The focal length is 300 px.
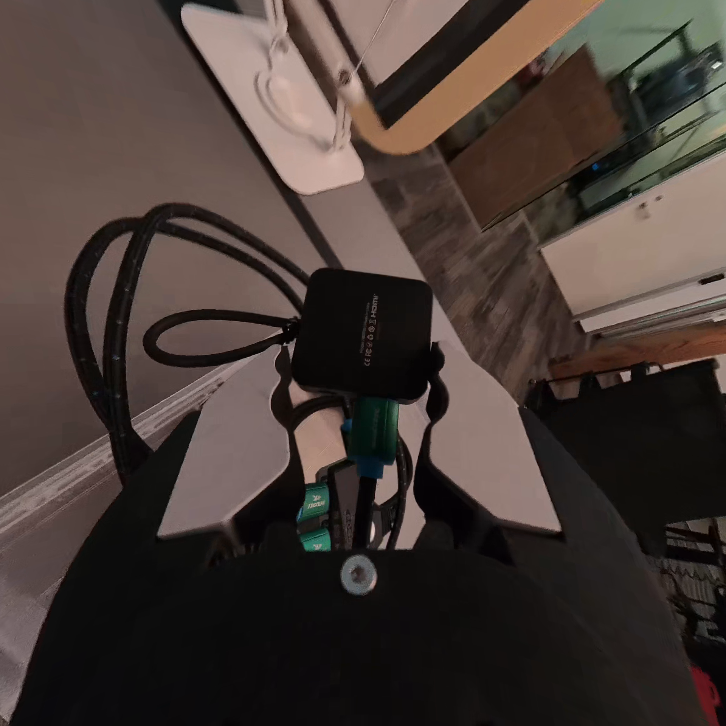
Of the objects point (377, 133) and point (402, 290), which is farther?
point (377, 133)

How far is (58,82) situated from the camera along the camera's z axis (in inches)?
9.63

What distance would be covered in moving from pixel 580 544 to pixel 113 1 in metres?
0.52

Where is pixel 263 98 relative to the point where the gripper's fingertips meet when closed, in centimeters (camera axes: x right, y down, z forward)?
(-11.9, -31.2, 22.3)

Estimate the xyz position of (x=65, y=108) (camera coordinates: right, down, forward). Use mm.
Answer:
(-238, -203, 243)

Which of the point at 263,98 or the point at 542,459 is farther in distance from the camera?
the point at 263,98

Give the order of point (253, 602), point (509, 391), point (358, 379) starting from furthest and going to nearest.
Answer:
point (509, 391)
point (358, 379)
point (253, 602)

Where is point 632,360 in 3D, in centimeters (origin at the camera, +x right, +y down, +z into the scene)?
(202.2, -1.8, 228.9)

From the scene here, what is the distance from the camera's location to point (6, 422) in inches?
7.28

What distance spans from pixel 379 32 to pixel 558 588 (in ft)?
1.20

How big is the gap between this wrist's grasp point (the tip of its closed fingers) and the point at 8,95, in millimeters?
328

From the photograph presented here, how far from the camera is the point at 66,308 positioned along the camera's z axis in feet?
0.37

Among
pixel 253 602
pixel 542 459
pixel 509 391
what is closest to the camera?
pixel 253 602

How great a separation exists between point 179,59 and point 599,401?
2.701ft

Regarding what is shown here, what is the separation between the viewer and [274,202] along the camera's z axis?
35.2cm

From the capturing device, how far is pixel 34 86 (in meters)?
0.23

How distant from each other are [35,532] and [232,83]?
1.497 ft

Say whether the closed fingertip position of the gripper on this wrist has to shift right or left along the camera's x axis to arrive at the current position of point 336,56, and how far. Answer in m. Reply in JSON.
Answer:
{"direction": "left", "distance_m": 0.020}

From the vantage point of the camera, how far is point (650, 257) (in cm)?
297.1

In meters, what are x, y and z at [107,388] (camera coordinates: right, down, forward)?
(-0.087, 0.009, 0.104)

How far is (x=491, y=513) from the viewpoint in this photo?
0.06 metres

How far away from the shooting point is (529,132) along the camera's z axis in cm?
201.0

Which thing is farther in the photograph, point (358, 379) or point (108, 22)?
point (108, 22)

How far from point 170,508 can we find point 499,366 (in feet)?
7.59

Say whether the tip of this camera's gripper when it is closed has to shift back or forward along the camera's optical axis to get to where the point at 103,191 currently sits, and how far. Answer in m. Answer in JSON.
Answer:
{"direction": "forward", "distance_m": 0.101}

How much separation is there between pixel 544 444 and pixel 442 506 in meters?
0.03

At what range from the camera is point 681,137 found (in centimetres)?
394.1
